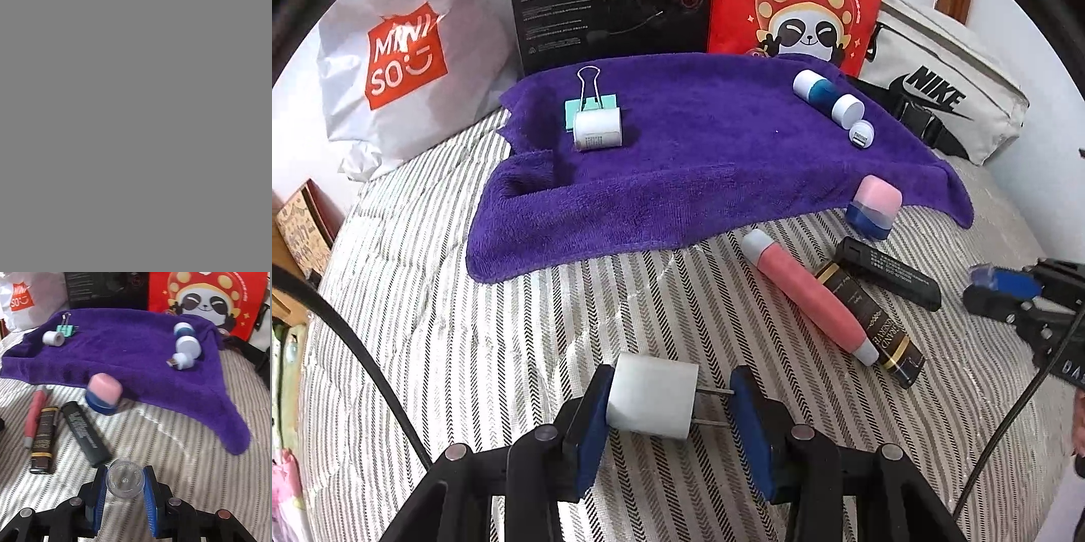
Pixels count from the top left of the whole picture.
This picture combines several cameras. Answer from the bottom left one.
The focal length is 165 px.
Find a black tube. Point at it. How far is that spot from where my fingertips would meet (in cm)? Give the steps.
Where the fingertips would meet: pixel (126, 473), depth ≈ 12.9 cm
Black tube: pixel (85, 435), depth ≈ 15.1 cm
Ahead = object depth − fingertip depth = 15.1 − 12.9 = 2.2 cm
Right of the fingertips ≈ -3.8 cm
Down from the fingertips ≈ -3.0 cm
Distance = √(ahead² + right² + down²) = √(2.2² + (-3.8)² + (-3.0)²) = 5.3 cm
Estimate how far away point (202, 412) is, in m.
0.155
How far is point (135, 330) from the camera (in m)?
0.274
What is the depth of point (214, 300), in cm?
20.5
